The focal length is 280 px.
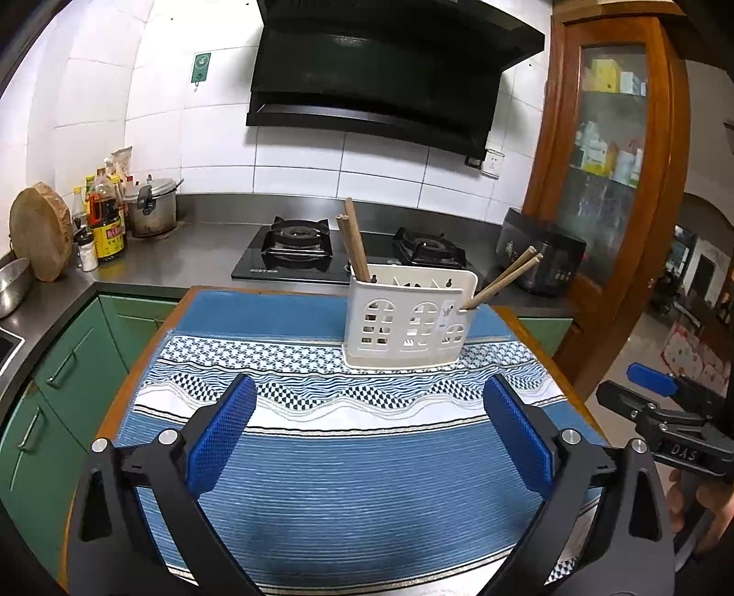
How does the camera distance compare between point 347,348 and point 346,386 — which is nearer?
point 346,386

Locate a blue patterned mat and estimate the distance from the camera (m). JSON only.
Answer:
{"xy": [349, 476], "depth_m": 0.261}

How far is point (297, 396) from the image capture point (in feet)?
1.145

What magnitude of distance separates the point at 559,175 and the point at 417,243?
2.512 ft

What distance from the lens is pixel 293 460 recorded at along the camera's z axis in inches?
10.48

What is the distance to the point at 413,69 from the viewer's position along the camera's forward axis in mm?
738

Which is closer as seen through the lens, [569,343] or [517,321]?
[517,321]

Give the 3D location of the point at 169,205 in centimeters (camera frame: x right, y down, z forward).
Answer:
(-72.5, -32.9, 80.0)

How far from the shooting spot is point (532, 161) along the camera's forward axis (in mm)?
1043

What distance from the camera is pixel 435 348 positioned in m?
0.420

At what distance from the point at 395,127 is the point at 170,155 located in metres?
0.889

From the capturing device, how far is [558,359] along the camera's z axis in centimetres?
91.5

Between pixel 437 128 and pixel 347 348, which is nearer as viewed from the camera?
pixel 347 348

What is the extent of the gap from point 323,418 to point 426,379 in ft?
0.564

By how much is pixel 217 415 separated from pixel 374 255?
2.743 feet

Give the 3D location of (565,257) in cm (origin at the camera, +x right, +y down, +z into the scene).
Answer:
(63.5, -12.6, 75.3)

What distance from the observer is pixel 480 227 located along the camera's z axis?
115.9 cm

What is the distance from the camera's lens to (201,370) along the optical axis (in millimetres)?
349
